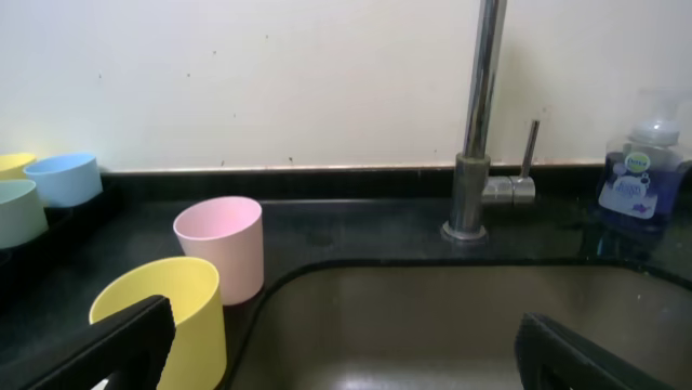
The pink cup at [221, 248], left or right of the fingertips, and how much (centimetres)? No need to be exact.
10 cm left.
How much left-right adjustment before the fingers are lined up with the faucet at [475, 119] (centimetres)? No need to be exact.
13 cm right.
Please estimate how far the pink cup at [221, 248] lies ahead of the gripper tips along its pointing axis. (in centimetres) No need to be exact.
About 16 cm.
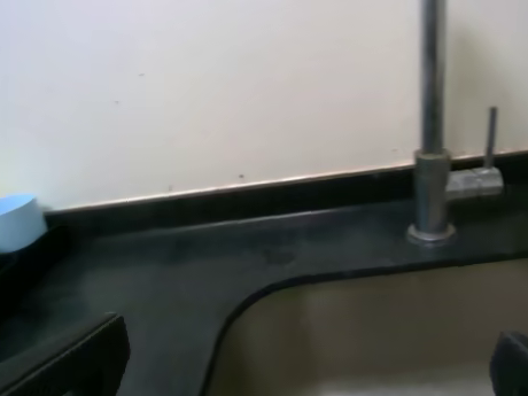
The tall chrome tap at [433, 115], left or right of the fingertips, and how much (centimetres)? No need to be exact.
11 cm right.
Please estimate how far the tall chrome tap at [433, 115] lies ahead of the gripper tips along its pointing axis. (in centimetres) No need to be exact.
About 29 cm.
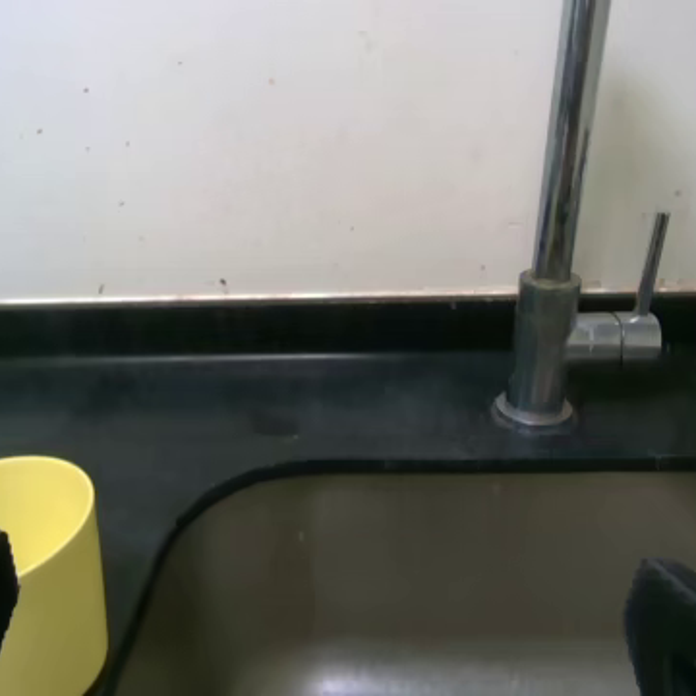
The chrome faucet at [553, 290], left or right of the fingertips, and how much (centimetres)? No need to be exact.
13 cm right.
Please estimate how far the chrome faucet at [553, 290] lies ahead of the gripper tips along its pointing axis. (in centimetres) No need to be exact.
About 27 cm.
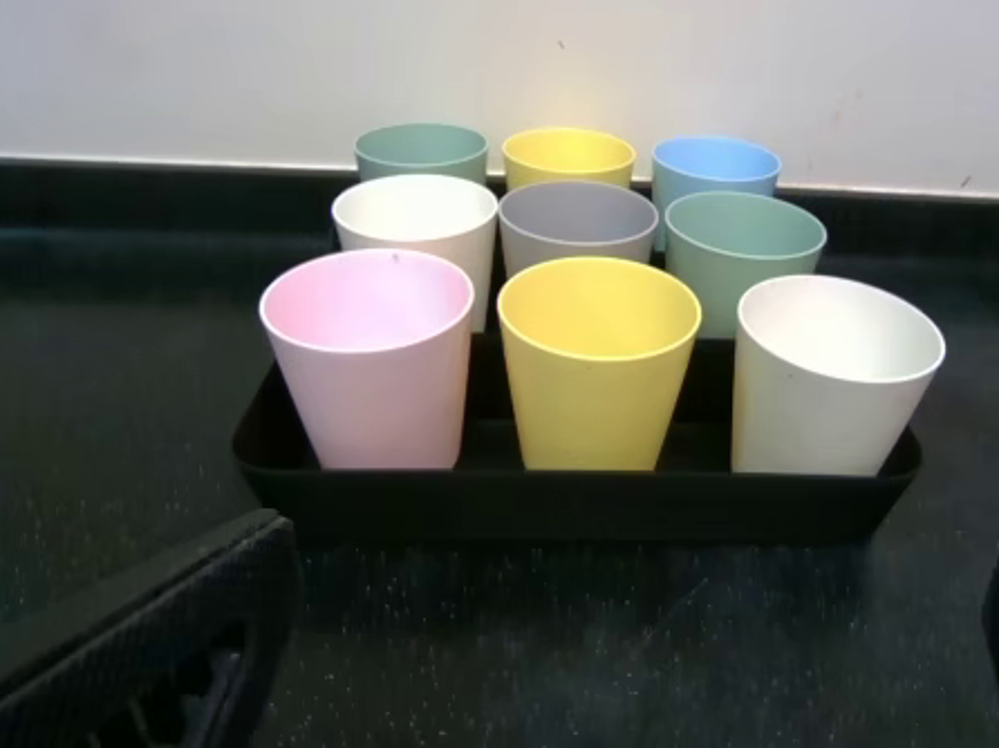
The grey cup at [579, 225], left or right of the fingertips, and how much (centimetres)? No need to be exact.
3 cm left.
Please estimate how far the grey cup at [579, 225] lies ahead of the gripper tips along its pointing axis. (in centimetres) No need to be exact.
About 29 cm.
